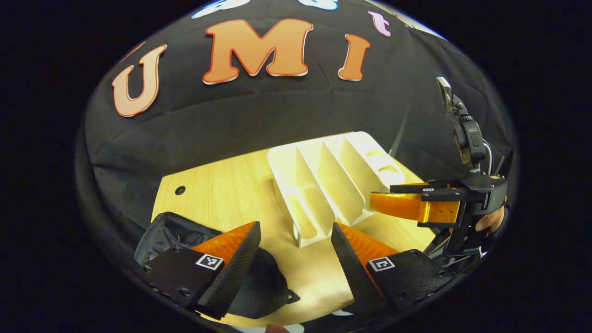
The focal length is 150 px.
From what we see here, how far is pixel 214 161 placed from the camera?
64.7 cm

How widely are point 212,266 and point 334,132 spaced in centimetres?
83.8

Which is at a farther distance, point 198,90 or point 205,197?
point 205,197

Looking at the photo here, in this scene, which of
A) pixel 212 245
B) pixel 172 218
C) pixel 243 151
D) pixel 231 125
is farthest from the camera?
pixel 243 151

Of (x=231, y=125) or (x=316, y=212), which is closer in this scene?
(x=316, y=212)

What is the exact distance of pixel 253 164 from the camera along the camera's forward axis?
63.3 cm

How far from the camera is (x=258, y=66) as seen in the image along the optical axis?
1.222 ft

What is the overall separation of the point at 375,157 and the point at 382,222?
0.240m

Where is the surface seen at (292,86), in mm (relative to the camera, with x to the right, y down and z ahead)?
(1, -364, 496)

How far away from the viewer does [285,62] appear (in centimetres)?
39.0

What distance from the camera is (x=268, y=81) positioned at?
44.8cm

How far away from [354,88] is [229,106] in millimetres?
548

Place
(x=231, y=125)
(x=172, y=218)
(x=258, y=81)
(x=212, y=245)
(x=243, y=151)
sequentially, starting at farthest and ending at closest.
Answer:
(x=243, y=151) → (x=231, y=125) → (x=258, y=81) → (x=172, y=218) → (x=212, y=245)

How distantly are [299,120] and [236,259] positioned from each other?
661mm

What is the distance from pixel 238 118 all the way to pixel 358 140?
0.457m

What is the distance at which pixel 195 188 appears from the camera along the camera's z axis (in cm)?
52.3

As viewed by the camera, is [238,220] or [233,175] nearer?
[238,220]

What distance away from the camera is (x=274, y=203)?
0.467 m

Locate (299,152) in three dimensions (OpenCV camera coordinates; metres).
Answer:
(0.019, -0.049, 0.391)

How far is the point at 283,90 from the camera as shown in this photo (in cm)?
49.8

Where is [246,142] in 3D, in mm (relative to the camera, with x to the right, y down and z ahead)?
(-209, -138, 638)

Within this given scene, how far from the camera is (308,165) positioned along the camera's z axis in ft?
1.175

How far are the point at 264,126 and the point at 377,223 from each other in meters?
0.606
